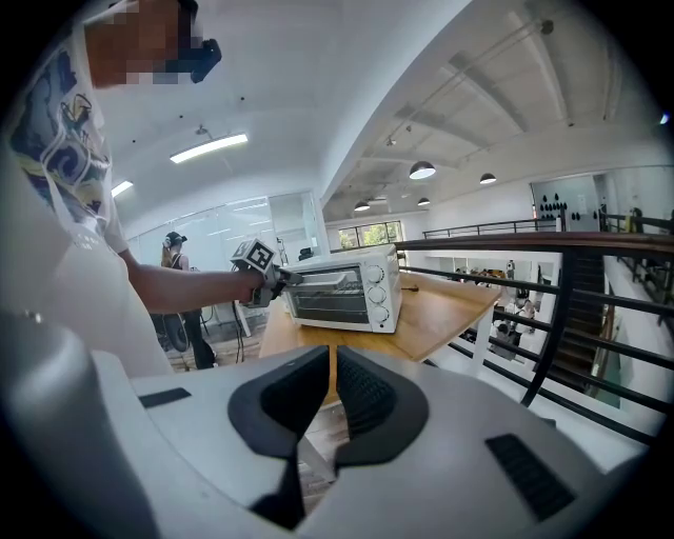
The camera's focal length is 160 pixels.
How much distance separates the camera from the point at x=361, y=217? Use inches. 222.3 inches.
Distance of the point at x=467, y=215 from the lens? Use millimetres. 4490 millimetres.
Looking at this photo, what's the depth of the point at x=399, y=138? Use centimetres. 297.8 centimetres.
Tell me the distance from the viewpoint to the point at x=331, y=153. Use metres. 2.292 metres.
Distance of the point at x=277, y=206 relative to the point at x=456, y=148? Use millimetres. 5055 millimetres.
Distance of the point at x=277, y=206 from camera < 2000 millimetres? Nope.
